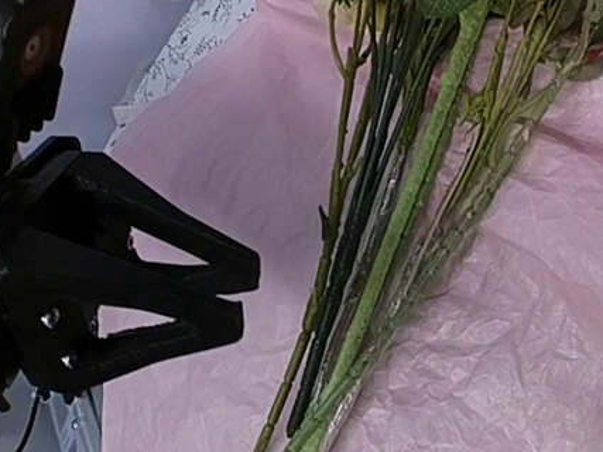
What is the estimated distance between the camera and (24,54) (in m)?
0.11

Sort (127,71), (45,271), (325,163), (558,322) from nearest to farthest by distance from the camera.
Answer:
(45,271) < (558,322) < (325,163) < (127,71)

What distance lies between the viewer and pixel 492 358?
0.17m

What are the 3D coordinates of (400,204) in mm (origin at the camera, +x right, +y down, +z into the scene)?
(42, -10, 203)

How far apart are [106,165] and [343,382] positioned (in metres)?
0.13

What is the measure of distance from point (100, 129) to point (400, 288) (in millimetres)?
552

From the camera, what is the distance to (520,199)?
168mm

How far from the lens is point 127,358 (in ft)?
0.51

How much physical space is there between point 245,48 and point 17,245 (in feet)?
0.98

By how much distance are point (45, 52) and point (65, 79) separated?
0.52 meters

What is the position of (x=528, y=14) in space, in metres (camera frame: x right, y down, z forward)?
(0.091, -0.087, 0.168)

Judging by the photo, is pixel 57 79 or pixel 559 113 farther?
pixel 559 113

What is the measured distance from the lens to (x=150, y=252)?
14.82 inches

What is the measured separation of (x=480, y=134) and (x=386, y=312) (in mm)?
86

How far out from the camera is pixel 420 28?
7.68 inches

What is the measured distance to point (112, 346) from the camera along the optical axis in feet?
0.52

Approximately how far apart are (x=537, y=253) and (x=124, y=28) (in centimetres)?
59.2

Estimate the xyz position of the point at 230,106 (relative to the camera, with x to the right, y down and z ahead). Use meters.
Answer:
(-0.055, -0.093, 0.366)

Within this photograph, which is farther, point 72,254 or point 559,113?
point 559,113

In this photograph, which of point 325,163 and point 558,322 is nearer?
point 558,322

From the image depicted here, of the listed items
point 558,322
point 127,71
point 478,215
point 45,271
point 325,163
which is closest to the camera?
point 45,271

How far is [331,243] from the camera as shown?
0.709 ft

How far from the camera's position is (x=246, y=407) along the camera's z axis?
0.25m
